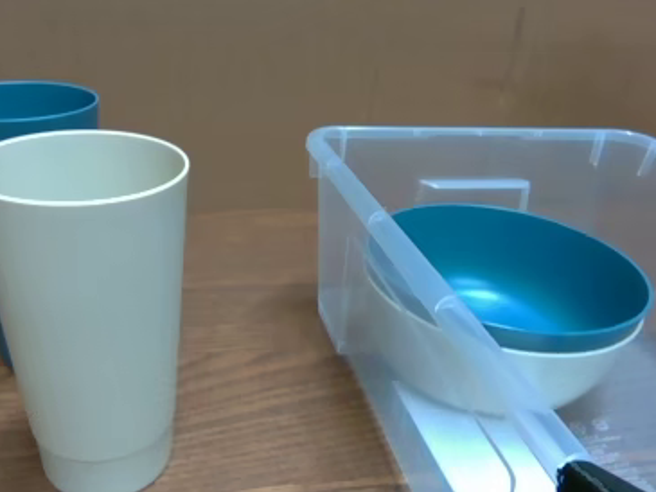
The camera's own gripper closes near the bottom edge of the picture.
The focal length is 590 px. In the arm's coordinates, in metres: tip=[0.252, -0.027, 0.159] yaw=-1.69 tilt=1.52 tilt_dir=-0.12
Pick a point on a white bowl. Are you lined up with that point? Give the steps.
White bowl: at (563, 370)
Spot straight below the gripper: below the picture
Offset right in the picture ~ 0.159 m
Offset up in the picture ~ 0.175 m
Picture right, in the arm's axes = (cos(yaw), sin(yaw)) = (cos(-1.69), sin(-1.69)) = (-0.119, -0.993)
Picture up, in the arm's axes = (-sin(yaw), cos(yaw)) = (0.993, -0.119)
Move = offset right * picture right + offset up * picture up = 0.159 * (-0.119, -0.993) + 0.175 * (0.993, -0.119) = (0.155, -0.179) m
Target = tip + move = (0.252, -0.027) + (0.155, -0.179) = (0.407, -0.206) m
Distance to move = sqrt(0.155**2 + (-0.179)**2) = 0.237 m
Lined up (within 0.02 m)? 0.237 >= 0.02, so no
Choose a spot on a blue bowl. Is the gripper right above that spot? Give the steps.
Blue bowl: at (550, 288)
Spot straight below the gripper: below the picture
Offset right in the picture ~ 0.203 m
Offset up in the picture ~ 0.286 m
Picture right, in the arm's axes = (cos(yaw), sin(yaw)) = (cos(-1.69), sin(-1.69)) = (-0.119, -0.993)
Picture up, in the arm's axes = (-sin(yaw), cos(yaw)) = (0.993, -0.119)
Move = offset right * picture right + offset up * picture up = 0.203 * (-0.119, -0.993) + 0.286 * (0.993, -0.119) = (0.260, -0.236) m
Target = tip + move = (0.252, -0.027) + (0.260, -0.236) = (0.512, -0.263) m
Distance to move = sqrt(0.260**2 + (-0.236)**2) = 0.351 m
Lined up (within 0.02 m)? 0.351 >= 0.02, so no
